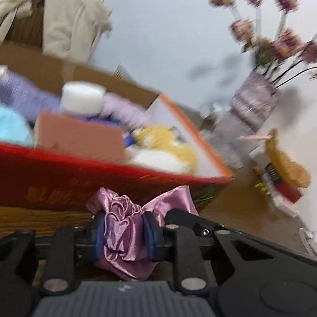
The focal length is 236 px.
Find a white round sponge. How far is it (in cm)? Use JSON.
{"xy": [82, 98], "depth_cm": 31.5}
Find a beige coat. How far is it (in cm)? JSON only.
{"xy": [51, 20], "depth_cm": 82.7}
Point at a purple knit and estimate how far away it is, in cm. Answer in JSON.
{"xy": [22, 96], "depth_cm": 26.4}
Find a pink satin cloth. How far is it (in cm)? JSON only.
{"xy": [127, 232], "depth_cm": 14.0}
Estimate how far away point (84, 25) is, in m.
0.89
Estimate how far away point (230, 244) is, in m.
0.08
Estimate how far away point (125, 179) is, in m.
0.20
